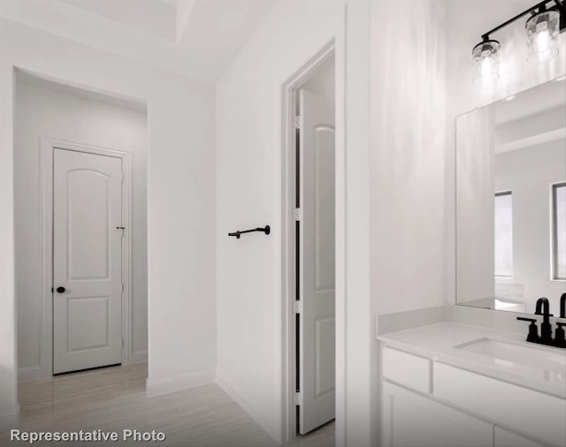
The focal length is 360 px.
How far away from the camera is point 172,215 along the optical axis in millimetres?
2963

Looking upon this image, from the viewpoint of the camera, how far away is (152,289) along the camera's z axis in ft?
9.38

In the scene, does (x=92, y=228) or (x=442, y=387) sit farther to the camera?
(x=92, y=228)

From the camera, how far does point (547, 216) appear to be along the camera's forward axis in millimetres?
1479

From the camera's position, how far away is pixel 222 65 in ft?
9.58

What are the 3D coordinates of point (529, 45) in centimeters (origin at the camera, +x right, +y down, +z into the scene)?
(104, -75, 150)

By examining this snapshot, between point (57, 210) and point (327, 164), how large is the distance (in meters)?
2.54

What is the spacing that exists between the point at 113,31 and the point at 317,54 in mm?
1577

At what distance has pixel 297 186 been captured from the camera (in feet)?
7.53

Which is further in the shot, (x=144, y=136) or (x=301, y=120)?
(x=144, y=136)

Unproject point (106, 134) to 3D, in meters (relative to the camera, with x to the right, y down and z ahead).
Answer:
(-1.75, -0.88, 3.53)

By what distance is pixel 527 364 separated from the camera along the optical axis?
1314 millimetres

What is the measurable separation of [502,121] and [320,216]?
114 centimetres

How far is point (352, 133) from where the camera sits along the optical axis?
161 cm

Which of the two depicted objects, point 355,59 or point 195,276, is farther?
point 195,276

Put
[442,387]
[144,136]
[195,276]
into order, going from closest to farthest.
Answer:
1. [442,387]
2. [195,276]
3. [144,136]

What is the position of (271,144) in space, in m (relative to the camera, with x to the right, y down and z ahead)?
(-0.08, -0.51, 2.30)

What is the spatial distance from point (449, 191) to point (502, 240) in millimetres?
355

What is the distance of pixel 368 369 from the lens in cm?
152

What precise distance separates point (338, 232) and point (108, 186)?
275 centimetres

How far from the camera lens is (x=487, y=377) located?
3.79ft

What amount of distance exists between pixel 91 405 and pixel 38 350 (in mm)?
946

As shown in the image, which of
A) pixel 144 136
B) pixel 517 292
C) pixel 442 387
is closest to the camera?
pixel 442 387
